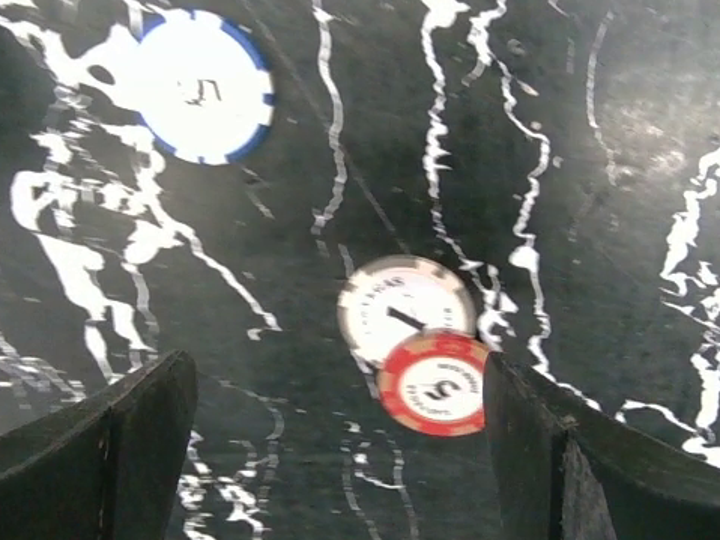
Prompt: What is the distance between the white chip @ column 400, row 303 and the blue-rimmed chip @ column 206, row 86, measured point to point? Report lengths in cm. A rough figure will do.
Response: 8 centimeters.

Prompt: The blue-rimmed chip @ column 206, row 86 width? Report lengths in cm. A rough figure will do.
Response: 4 centimeters.

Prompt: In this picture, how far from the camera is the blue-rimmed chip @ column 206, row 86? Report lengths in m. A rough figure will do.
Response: 0.17 meters.

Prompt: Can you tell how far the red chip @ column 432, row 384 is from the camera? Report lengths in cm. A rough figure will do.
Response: 20 centimeters.

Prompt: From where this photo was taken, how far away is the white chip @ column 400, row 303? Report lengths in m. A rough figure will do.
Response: 0.19 meters.

